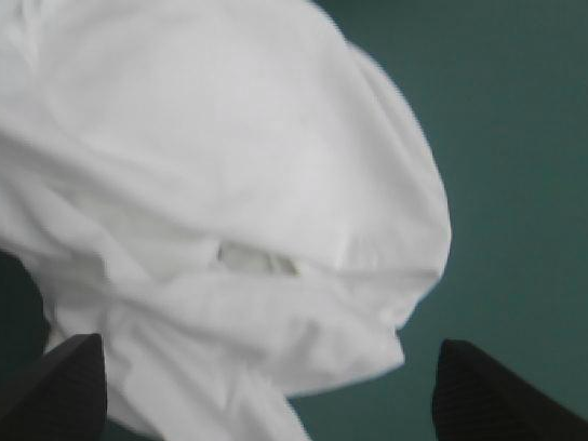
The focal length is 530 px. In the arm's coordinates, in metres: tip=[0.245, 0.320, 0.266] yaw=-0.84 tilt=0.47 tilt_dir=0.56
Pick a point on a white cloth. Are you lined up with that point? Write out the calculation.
White cloth: at (307, 238)
Where the gripper would land: (238, 326)
Error right in the picture ≈ 0.037 m
Error up in the picture ≈ 0.049 m
Picture right, in the arm's axes = (cos(yaw), sin(yaw)) = (cos(-0.84), sin(-0.84)) = (0.667, -0.745)
Picture up, in the arm's axes = (-sin(yaw), cos(yaw)) = (0.745, 0.667)
Move = error right · picture right + error up · picture up = 0.037 · (0.667, -0.745) + 0.049 · (0.745, 0.667) = (0.061, 0.005) m
Goal = tip + move = (0.245, 0.320) + (0.061, 0.005) = (0.306, 0.325) m
Distance to move = √(0.061² + 0.005²) = 0.061 m
Lined up (within 0.02 m)? 0.061 ≥ 0.02, so no
